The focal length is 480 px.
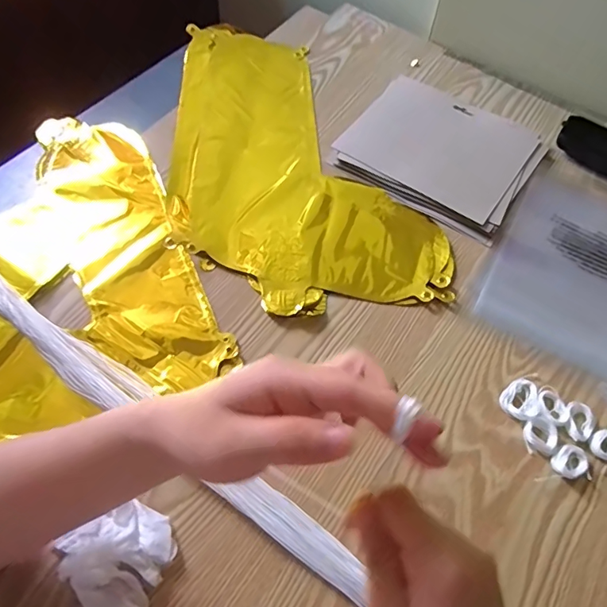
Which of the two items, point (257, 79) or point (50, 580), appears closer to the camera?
point (50, 580)

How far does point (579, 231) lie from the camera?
0.525 metres

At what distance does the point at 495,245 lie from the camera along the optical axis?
507 mm

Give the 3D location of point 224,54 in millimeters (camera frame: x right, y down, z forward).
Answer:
(-106, -333, 641)

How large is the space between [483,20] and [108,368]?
63.1cm

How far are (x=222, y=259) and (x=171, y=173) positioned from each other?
5.02 inches

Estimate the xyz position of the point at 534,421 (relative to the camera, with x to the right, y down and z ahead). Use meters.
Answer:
(0.194, 0.099, 0.403)

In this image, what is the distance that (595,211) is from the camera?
547 millimetres

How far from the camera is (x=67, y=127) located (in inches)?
23.15

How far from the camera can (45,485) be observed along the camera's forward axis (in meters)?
0.259

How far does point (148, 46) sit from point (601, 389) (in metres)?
1.012

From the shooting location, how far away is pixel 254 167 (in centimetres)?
55.0

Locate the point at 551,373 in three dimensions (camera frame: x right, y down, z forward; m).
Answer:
(0.226, 0.063, 0.437)

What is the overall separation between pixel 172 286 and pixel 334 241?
0.552 ft

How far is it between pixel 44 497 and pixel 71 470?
29 mm

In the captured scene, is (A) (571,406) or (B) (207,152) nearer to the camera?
(A) (571,406)

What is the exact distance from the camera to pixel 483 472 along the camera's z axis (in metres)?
0.388

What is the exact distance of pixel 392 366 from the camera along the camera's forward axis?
1.420ft

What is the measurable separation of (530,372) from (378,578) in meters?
0.285

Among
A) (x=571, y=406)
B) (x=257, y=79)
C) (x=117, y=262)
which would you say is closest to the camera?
(x=571, y=406)

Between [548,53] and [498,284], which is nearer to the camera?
[498,284]

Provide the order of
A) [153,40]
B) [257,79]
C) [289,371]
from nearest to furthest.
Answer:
[289,371]
[257,79]
[153,40]

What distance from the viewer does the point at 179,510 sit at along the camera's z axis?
362 millimetres
